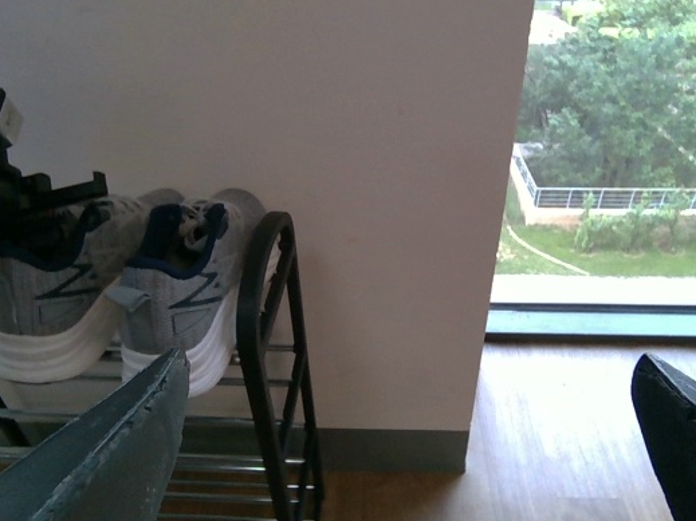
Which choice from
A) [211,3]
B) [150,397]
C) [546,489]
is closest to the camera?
[150,397]

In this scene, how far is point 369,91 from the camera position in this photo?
524 mm

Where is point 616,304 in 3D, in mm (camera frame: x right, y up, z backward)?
(597, -98, -1165)

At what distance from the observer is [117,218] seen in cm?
39.4

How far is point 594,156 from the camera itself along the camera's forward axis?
926 mm

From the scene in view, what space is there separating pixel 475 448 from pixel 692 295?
59.9cm

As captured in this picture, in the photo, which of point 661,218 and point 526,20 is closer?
point 526,20

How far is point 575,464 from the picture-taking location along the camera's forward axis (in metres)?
0.926

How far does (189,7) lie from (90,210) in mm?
226

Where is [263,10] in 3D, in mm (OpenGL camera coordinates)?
(-77, 230, -484)

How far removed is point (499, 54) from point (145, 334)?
0.405m

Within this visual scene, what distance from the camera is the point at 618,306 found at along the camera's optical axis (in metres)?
1.190

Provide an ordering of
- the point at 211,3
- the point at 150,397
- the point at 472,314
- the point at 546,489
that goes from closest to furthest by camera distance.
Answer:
the point at 150,397 < the point at 211,3 < the point at 472,314 < the point at 546,489

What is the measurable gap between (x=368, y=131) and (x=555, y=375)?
30.83 inches

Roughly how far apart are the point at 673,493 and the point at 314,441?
729 mm

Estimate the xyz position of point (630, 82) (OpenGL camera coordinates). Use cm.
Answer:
(46.3, 29.2, -84.5)

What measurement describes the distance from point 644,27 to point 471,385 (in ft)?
2.008

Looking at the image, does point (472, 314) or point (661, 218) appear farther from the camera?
point (661, 218)

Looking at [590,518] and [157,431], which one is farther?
[590,518]

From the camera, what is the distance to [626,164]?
93.6 centimetres

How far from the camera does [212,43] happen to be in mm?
502

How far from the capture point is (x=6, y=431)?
2.488ft

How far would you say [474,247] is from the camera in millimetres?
627
